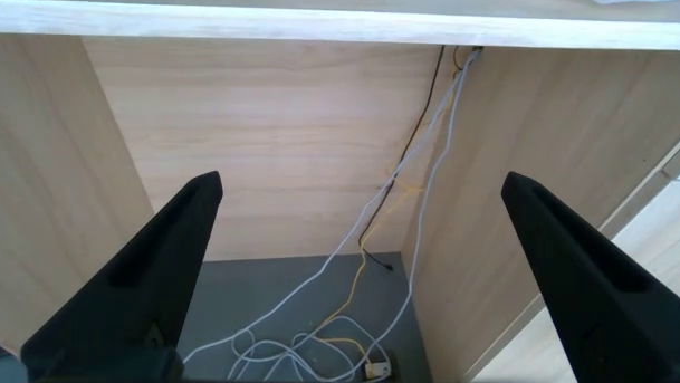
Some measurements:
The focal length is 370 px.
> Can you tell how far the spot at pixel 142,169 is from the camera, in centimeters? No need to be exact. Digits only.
85
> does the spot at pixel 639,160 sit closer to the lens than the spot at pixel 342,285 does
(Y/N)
Y
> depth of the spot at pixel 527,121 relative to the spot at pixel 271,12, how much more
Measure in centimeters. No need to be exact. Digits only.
35
